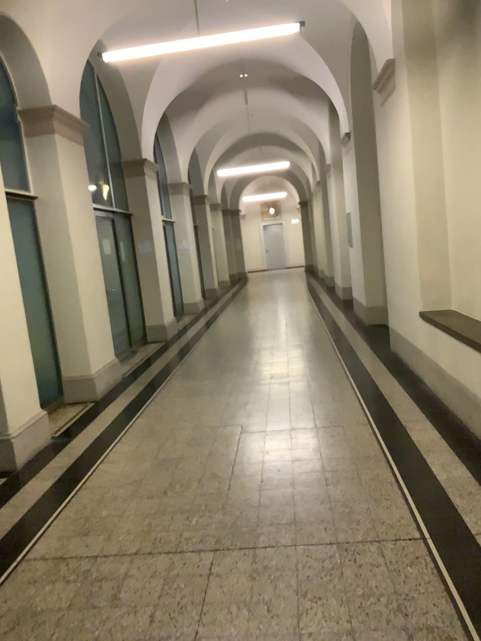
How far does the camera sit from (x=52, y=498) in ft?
11.2

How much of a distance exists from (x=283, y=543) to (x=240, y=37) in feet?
11.3

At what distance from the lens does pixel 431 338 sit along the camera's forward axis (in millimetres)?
4574

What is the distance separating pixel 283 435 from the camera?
4.08m

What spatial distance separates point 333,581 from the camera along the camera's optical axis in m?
2.33

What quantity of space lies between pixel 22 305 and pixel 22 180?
110 centimetres

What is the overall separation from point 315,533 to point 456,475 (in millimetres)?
1001

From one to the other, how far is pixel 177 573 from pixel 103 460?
5.30 ft

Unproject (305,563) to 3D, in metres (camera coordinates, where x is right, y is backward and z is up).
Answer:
(0.30, -2.46, -1.15)

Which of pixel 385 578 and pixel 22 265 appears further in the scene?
pixel 22 265

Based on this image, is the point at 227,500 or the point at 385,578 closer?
the point at 385,578

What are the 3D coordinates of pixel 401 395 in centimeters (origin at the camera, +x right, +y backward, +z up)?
(141, -468, -72)

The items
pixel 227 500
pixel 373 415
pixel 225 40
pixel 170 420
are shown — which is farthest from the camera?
pixel 170 420

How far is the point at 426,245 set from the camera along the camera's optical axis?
4.90 m

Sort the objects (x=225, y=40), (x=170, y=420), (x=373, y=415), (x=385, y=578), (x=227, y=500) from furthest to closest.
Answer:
(x=170, y=420), (x=373, y=415), (x=225, y=40), (x=227, y=500), (x=385, y=578)

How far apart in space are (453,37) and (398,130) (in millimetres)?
973

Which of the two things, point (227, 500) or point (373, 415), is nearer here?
point (227, 500)

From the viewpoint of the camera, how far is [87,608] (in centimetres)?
231

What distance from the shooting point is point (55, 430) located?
4.67 meters

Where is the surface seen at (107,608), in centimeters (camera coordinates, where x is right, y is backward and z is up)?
(-56, -230, -126)

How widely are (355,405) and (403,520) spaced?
6.12 feet

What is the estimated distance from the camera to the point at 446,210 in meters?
4.74

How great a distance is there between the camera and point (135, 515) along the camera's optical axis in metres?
3.06
